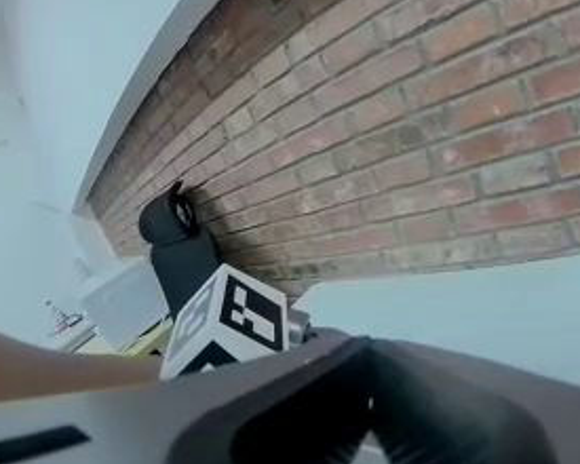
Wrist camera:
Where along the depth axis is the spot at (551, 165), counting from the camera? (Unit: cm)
roughly 34.1 cm
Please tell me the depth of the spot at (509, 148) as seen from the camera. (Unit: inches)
roughly 14.8 in
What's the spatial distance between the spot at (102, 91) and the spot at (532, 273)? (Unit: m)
roughly 1.149 m
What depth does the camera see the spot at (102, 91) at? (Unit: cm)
roughly 87.5 cm
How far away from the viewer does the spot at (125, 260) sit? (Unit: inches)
roughly 55.1 in
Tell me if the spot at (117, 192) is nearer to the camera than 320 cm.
yes
